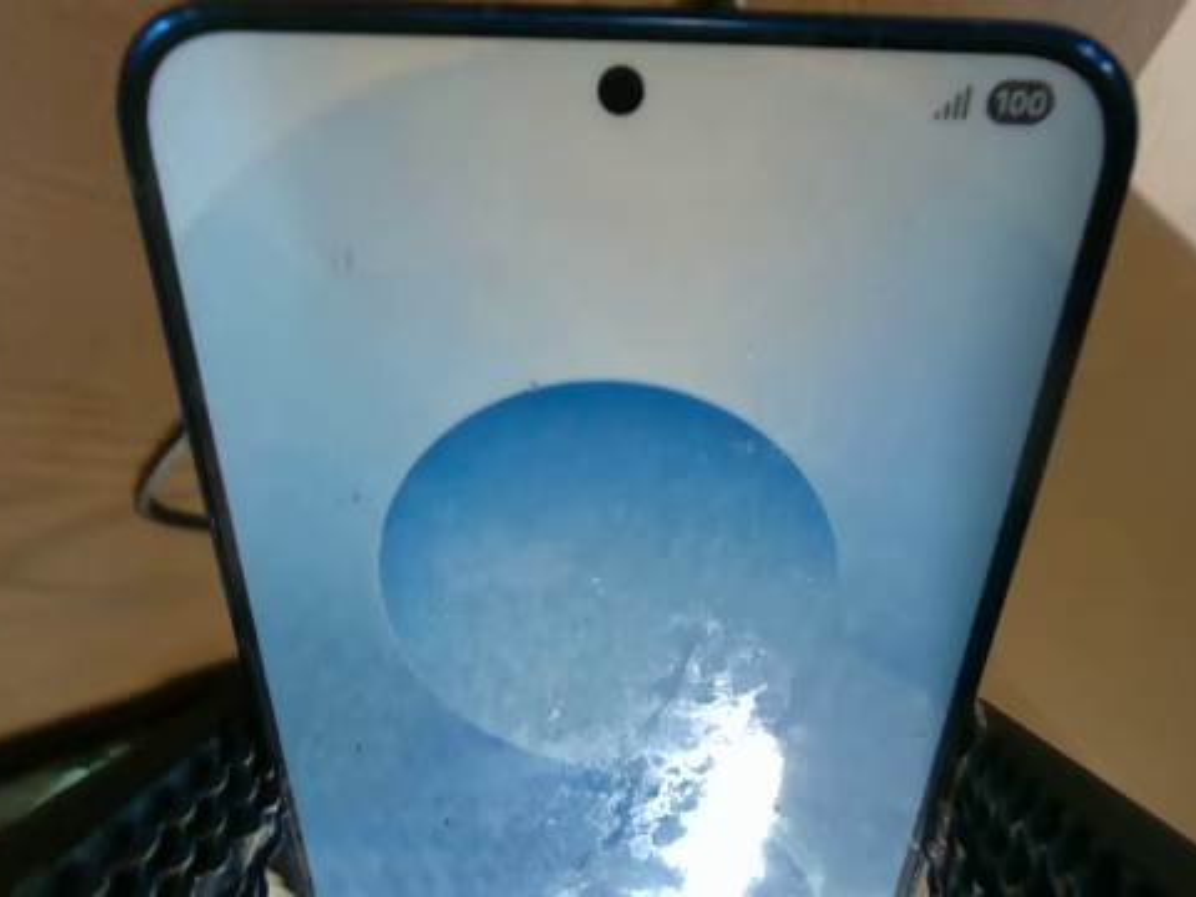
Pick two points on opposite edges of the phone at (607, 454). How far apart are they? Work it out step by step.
True size ≈ 7.6 cm
Edge pixels: (194, 448), (1042, 462)
Size in the image = sqrt((1042 - 194)^2 + (462 - 448)^2) = 848 px
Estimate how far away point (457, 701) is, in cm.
8.4
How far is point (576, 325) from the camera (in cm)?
6.7
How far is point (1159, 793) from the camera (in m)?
0.804
